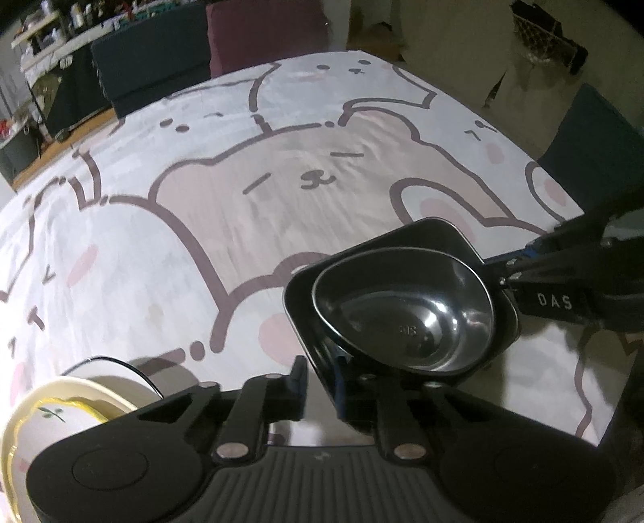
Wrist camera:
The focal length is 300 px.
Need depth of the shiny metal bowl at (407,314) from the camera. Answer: 7.3 inches
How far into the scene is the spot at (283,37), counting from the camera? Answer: 52.1 inches
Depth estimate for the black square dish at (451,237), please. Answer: 7.5 inches
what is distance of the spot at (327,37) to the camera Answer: 64.2 inches
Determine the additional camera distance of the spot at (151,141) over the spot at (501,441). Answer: 10.1 inches
